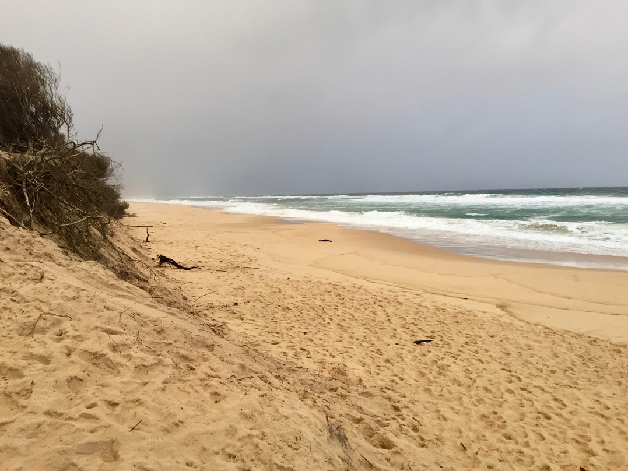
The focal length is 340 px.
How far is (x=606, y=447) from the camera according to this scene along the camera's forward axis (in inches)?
122

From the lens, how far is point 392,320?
18.7 feet

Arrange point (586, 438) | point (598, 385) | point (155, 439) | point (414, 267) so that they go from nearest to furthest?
point (155, 439) < point (586, 438) < point (598, 385) < point (414, 267)

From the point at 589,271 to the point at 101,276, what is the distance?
11010 millimetres

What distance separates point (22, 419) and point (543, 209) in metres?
32.0

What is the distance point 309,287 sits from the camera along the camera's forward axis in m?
7.41

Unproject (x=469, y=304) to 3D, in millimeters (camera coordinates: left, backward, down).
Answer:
(-3119, -6800, 1385)

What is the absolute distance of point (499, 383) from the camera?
3.99 meters

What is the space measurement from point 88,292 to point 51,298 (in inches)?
12.3

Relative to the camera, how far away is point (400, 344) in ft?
15.9

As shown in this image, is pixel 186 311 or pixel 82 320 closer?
pixel 82 320

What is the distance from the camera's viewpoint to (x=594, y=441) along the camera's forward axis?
3155mm

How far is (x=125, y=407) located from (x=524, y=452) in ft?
10.7

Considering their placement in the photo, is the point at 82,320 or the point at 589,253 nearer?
the point at 82,320

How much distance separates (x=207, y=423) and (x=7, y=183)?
3911 mm

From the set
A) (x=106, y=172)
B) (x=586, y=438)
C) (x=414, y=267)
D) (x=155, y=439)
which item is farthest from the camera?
(x=106, y=172)

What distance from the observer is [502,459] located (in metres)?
2.90

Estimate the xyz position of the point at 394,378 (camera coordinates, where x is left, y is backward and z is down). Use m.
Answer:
(-0.94, -3.94, 1.66)

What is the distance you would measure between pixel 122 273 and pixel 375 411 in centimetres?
343

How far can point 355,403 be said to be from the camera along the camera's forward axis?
326cm

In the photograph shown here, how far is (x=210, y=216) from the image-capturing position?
26.4 meters

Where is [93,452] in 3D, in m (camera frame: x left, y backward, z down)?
(1.12, -1.73, 1.10)

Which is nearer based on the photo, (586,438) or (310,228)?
(586,438)
